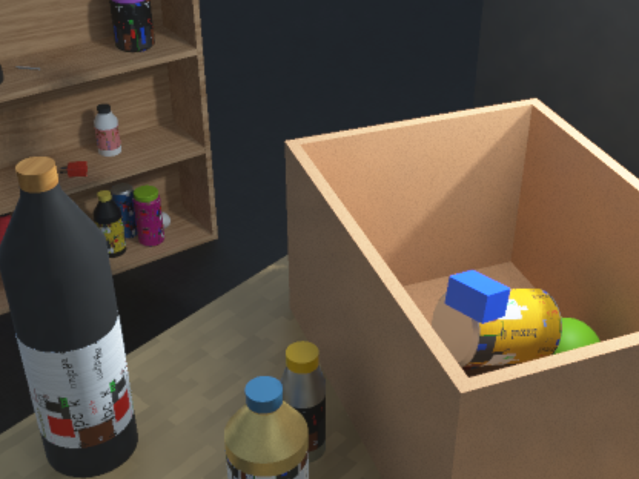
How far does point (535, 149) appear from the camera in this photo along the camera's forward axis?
1.05 meters

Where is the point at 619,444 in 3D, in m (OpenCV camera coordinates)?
(0.249, 0.170, 0.760)

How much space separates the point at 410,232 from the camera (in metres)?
1.07

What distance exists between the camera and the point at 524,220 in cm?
110.4

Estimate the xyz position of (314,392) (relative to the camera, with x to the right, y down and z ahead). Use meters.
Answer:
(-0.005, 0.139, 0.844)

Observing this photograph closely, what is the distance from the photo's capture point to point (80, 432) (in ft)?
2.77

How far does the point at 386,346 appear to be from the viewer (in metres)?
0.79

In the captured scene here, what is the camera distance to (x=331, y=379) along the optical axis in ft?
3.21

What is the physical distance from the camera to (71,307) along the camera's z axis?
0.77m

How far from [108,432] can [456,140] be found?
48.0cm

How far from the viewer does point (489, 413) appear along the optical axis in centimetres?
67.7

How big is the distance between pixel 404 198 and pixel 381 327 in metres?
0.29

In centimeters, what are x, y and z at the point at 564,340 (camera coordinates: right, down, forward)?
(24.5, 10.1, 91.9)

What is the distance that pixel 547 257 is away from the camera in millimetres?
1069
